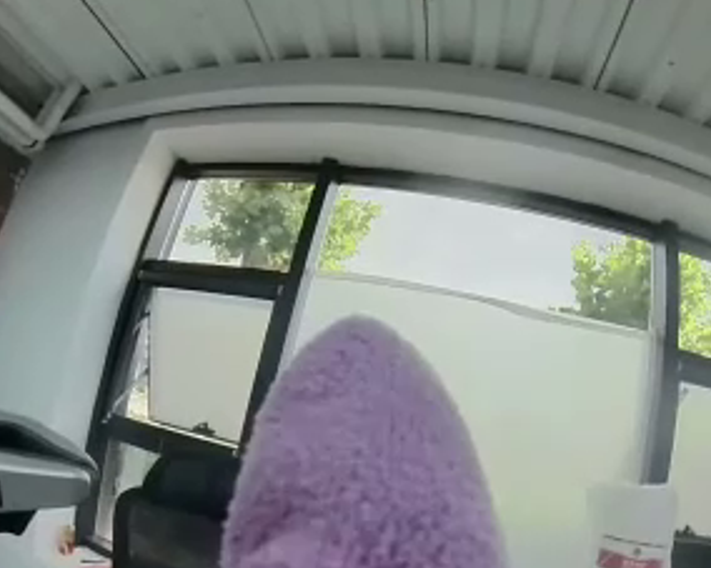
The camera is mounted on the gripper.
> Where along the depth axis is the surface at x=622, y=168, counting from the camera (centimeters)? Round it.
146 cm.
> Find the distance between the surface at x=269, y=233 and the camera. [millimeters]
2085 mm.
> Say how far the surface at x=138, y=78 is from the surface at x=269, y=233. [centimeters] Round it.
128 cm.
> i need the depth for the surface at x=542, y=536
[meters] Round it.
1.24 m.
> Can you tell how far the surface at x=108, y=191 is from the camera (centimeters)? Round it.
196 cm.
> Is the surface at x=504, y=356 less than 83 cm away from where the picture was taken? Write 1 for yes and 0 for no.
0
